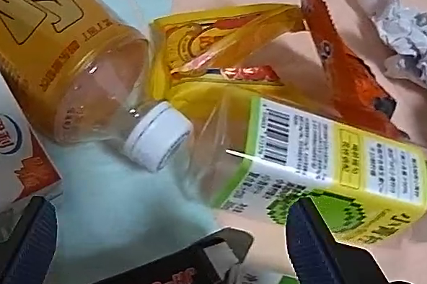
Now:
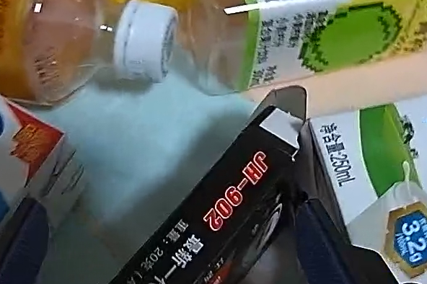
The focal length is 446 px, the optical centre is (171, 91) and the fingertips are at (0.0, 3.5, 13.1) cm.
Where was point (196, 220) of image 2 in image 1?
out of view
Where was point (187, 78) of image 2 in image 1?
[175, 177]
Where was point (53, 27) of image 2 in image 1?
[94, 88]
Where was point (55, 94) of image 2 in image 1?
[69, 137]
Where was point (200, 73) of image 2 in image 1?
[188, 177]
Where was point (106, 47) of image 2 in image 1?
[125, 125]
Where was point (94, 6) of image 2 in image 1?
[133, 88]
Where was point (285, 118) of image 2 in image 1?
[226, 252]
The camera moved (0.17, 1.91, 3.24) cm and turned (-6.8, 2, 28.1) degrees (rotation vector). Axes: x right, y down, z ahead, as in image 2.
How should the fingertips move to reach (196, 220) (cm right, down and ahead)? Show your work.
Same point in image 1: out of view, so can't triangulate
Depth ≈ 11.9 cm
Right of the camera ≈ 0.7 cm
Down from the camera ≈ 3.6 cm
Offset = (right, down, depth) - fingertips = (0.7, 3.6, 11.9) - (0.0, 3.5, 13.1) = (0.7, 0.1, -1.2) cm
Is that point where the fingertips would close? yes
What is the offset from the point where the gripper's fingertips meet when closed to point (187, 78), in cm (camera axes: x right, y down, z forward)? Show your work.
Same point in image 1: (175, 177)
Lens distortion: small
Without the rotation = (175, 177) rotated by (6.8, -2, -28.1) degrees = (187, 117)
Shift in y = 117 - 78 = 39 px
Pixels from centre = 117 - 91 = 26 px
Depth = (focal length * move down - pixels from centre * move ahead) / shift = (446 * 1.91 - 26 * 3.24) / 39 = (851.86 - 84.24) / 39 = 767.62 / 39 = 19.7 cm
Right of the camera = (x - centre x) * depth / focal length = (187 - 171) * 19.7 / 446 = 0.7 cm
Down from the camera = (y - centre y) * depth / focal length = (78 - 91) * 19.7 / 446 = -0.6 cm
Offset = (right, down, depth) - fingertips = (0.7, -0.6, 19.7) - (0.0, 3.5, 13.1) = (0.7, -4.1, 6.6) cm
Is that point where the fingertips would close? no
